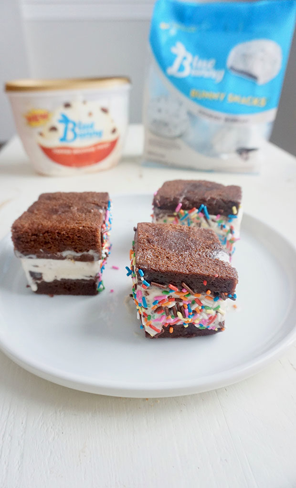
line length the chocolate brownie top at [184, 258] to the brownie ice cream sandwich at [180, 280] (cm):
2.0
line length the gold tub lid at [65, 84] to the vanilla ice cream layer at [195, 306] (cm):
36.1
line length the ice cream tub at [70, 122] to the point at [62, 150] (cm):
4.0
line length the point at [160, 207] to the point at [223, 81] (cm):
24.6
